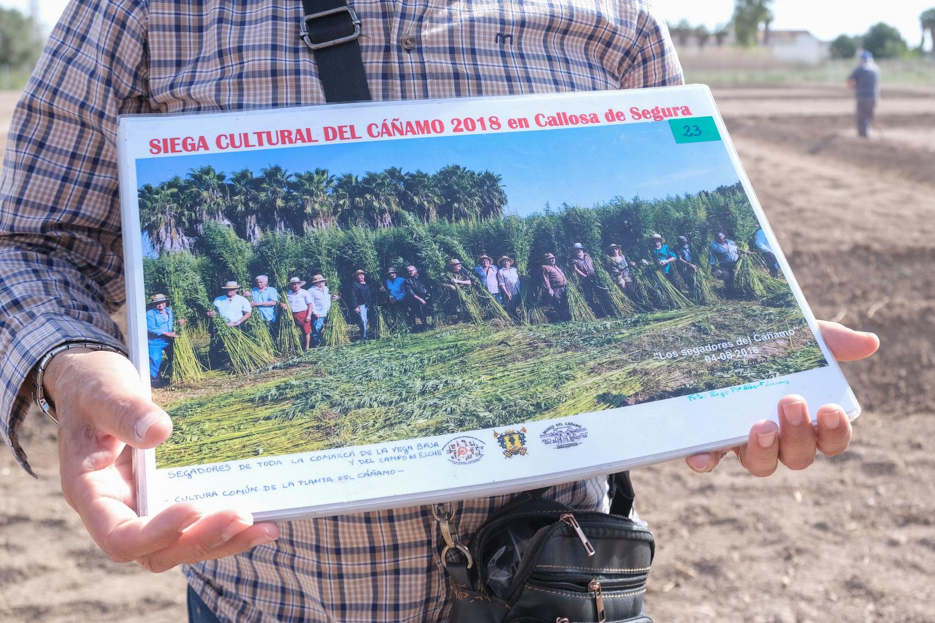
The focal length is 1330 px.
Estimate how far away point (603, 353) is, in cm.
81.9
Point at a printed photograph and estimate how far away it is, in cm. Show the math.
Location: (450, 287)
Endpoints: (148, 309), (774, 265)
Apparent span = √((774 − 148)² + (309 − 265)²) = 628 px
Real span ≈ 38.5 cm
Depth = focal length × real span ÷ apparent span = 1330 × 38.5 ÷ 628 = 81.5 cm
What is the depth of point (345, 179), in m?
0.82
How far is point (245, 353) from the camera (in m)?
0.77
